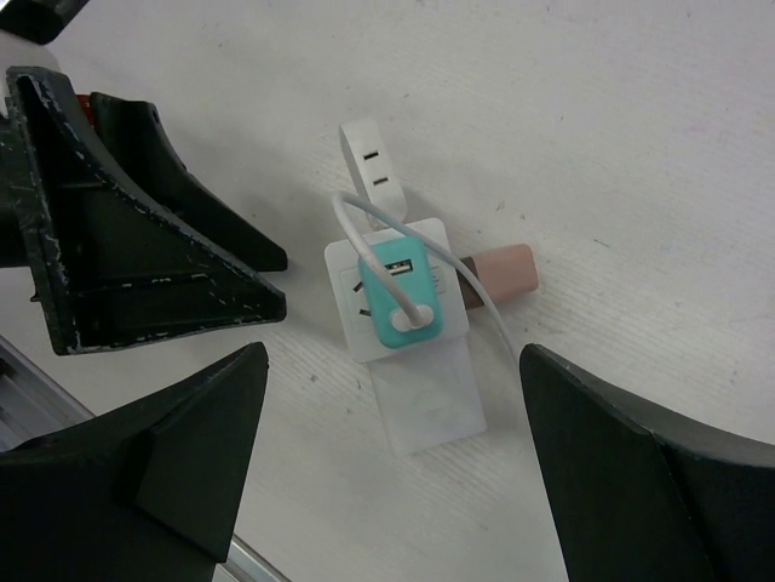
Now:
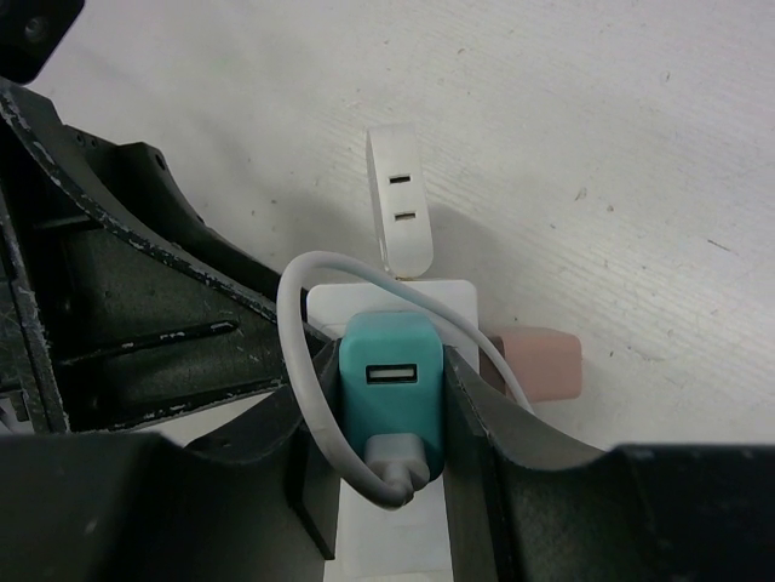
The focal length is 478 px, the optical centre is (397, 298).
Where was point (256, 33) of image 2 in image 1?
[239, 78]
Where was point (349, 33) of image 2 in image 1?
[317, 80]
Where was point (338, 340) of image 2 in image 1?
moved
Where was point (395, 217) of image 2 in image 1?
moved
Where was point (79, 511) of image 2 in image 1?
on the gripper
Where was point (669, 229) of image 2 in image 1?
[565, 232]
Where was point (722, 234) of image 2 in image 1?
[604, 235]
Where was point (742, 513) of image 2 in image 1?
on the gripper
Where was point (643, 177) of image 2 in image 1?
[546, 193]
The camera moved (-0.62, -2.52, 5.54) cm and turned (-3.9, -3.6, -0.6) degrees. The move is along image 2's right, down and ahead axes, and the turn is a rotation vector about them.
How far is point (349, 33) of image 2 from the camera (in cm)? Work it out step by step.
In image 1: (317, 80)
Lens distortion: small
Corrected for the turn = (317, 80) rotated by (3.9, 3.6, 0.6) degrees = (348, 41)
Disparity in y = 41 - 33 = 8 px, too small to triangulate
Depth: about 27.4 cm
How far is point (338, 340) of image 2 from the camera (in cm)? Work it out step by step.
In image 1: it moved, so can't triangulate
Depth: about 15.0 cm
